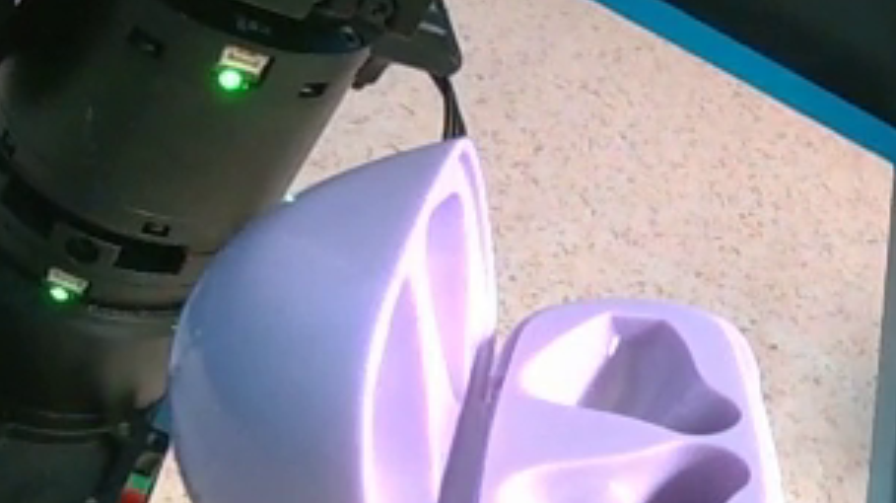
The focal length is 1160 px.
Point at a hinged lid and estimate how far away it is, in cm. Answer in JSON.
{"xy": [332, 350], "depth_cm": 6.4}
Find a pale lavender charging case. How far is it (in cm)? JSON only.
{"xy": [584, 483], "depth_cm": 7.1}
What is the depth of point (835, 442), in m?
0.48
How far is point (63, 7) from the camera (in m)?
0.18
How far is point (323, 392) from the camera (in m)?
0.06
